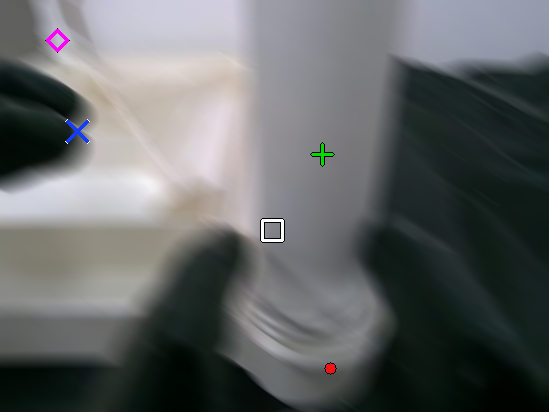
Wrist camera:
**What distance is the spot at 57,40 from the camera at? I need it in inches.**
17.8

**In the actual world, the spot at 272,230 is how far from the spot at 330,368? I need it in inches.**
1.9

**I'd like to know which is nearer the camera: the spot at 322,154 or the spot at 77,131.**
spot at 322,154

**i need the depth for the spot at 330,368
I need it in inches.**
4.1

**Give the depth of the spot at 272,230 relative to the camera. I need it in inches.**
3.7

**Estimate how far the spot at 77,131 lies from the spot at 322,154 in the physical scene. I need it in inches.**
3.7

